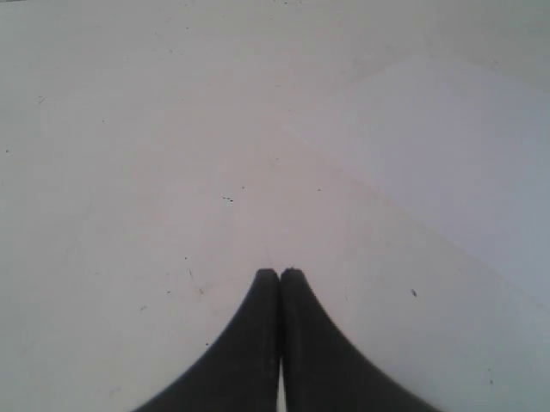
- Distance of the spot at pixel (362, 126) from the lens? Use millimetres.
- 380 mm.
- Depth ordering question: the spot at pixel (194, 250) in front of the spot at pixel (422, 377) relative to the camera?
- No.
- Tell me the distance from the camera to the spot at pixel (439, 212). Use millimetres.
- 305 mm.
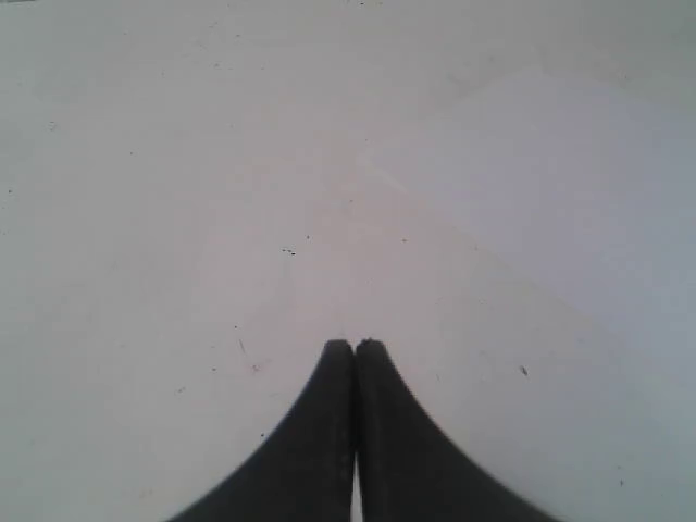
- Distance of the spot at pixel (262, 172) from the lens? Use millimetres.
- 384 mm.
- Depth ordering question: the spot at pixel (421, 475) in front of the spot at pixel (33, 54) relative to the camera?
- Yes.
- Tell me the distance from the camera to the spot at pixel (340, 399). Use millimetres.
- 89 mm.
